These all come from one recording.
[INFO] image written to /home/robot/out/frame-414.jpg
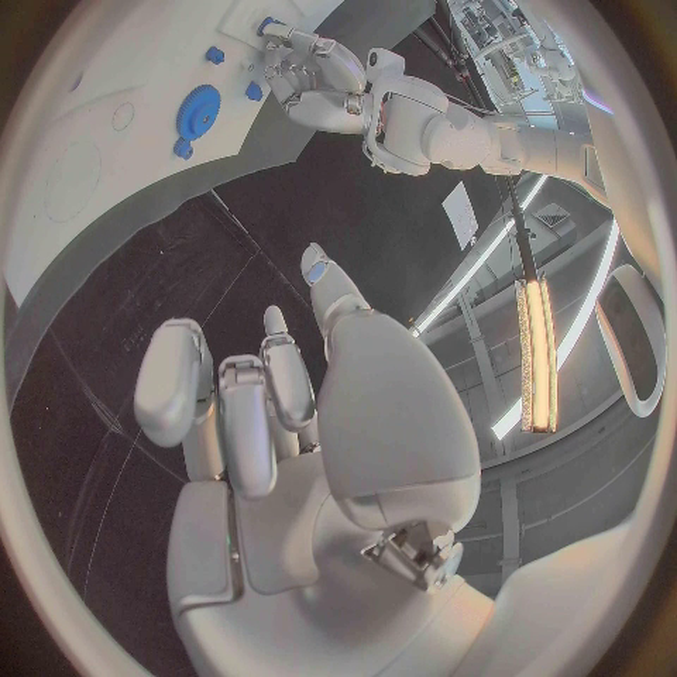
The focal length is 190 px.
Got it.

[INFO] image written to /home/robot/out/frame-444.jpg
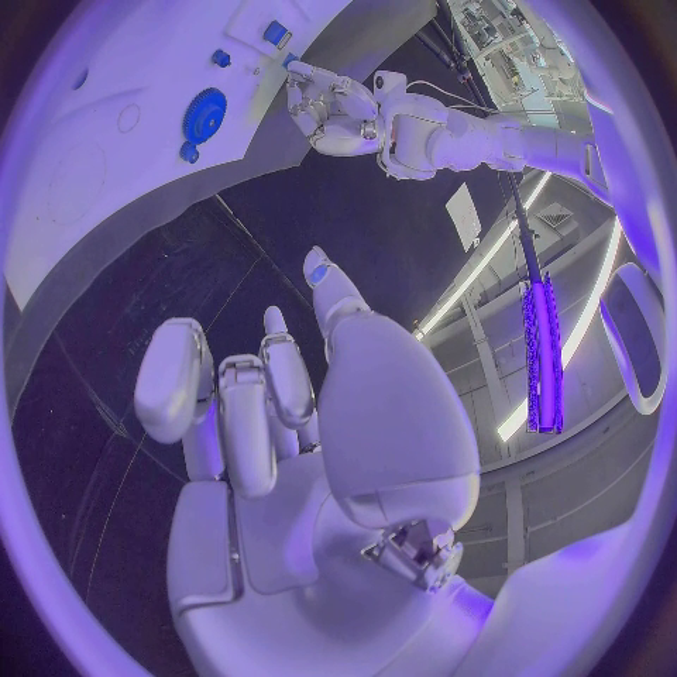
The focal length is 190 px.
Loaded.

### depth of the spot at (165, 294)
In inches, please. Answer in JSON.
{"answer_in": 21.4}

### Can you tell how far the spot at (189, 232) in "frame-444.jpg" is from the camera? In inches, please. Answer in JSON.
{"answer_in": 24.9}

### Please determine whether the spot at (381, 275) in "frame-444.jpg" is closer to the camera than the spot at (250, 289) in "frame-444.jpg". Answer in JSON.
{"answer": false}

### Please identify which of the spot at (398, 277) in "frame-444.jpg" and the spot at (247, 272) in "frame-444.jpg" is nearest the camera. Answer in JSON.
{"answer": "spot at (247, 272) in \"frame-444.jpg\""}

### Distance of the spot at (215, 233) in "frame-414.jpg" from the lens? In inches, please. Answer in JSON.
{"answer_in": 28.4}

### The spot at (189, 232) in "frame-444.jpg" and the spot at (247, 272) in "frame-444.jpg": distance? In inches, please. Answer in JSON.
{"answer_in": 12.2}

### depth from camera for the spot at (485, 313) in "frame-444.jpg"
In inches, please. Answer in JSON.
{"answer_in": 92.4}

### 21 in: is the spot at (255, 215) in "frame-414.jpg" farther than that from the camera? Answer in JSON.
{"answer": true}

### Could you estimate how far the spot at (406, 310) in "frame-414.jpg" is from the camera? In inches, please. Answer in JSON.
{"answer_in": 45.0}

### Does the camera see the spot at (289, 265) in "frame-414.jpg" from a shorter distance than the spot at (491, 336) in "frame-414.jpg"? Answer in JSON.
{"answer": true}

